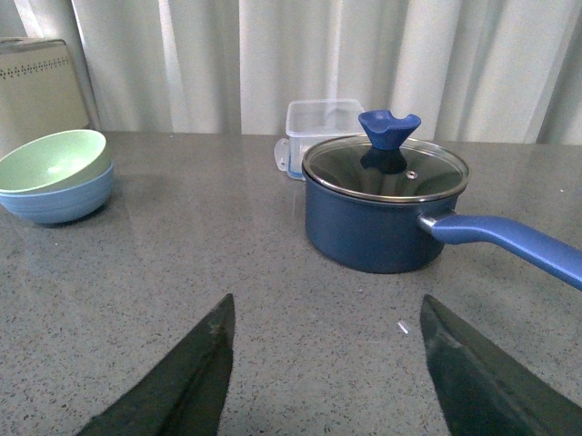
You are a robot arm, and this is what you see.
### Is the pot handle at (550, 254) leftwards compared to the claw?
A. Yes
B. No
B

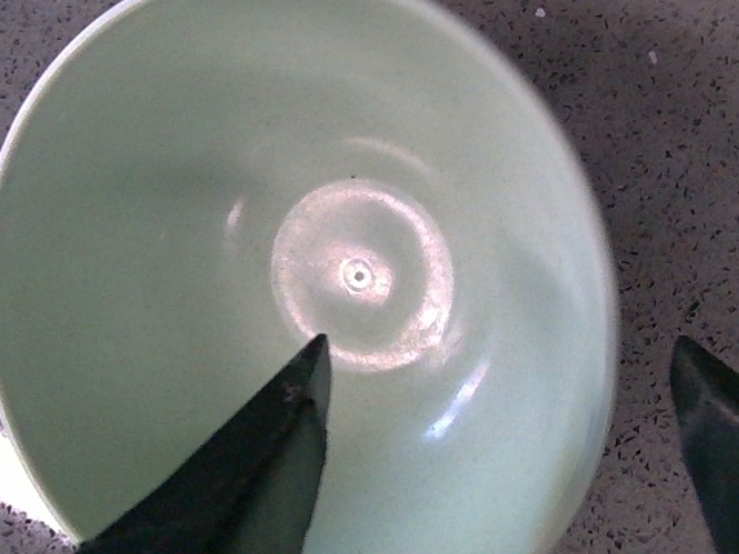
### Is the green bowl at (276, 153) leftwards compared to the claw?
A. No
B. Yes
B

